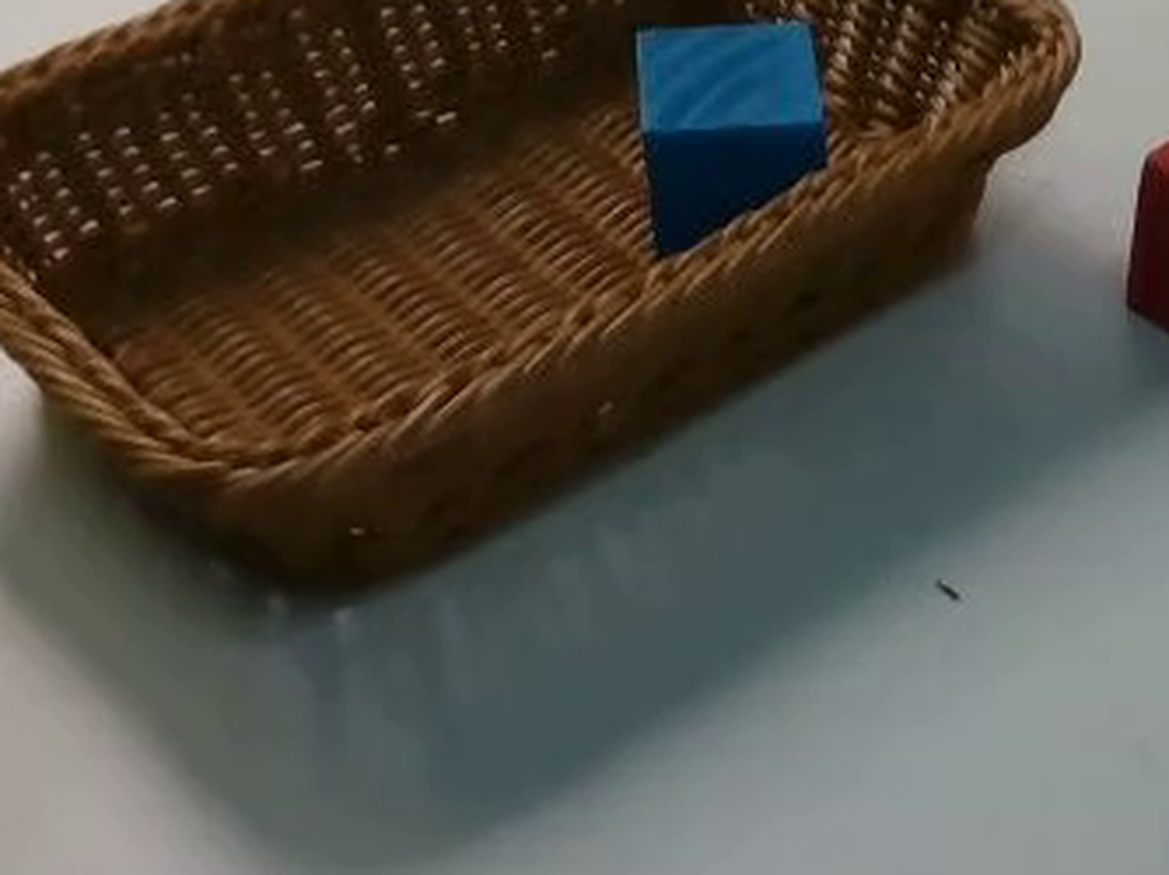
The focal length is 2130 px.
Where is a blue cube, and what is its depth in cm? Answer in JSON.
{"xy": [729, 134], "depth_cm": 57.6}
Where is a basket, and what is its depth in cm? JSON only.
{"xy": [645, 292], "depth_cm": 52.8}
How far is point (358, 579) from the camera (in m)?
0.545
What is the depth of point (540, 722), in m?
0.518
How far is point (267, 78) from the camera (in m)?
0.623
